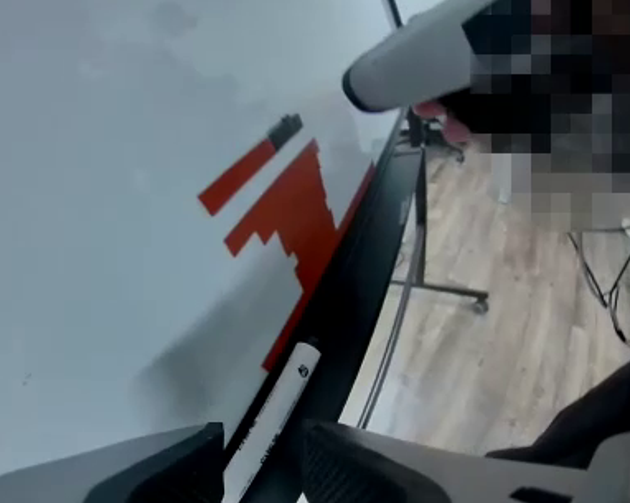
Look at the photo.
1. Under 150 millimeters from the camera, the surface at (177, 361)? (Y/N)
Y
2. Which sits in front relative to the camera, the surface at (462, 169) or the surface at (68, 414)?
The surface at (68, 414) is nearer the lens.
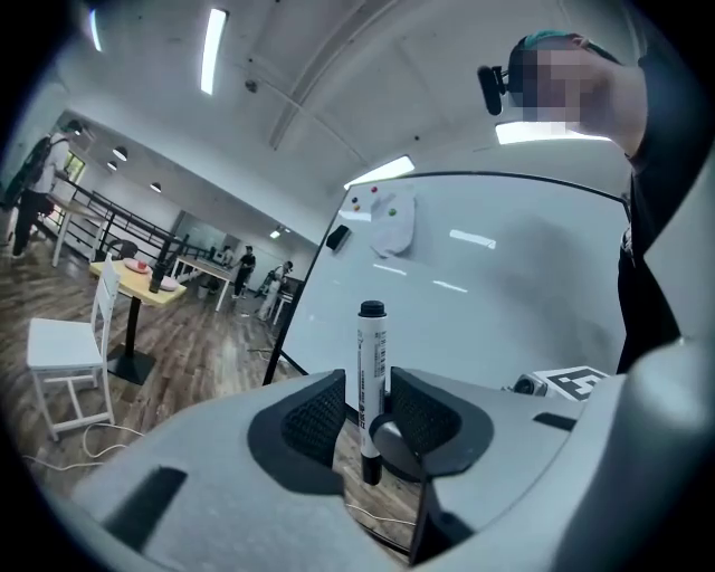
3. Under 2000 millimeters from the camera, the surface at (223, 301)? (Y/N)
N
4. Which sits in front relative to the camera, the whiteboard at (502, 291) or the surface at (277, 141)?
The whiteboard at (502, 291) is nearer the lens.
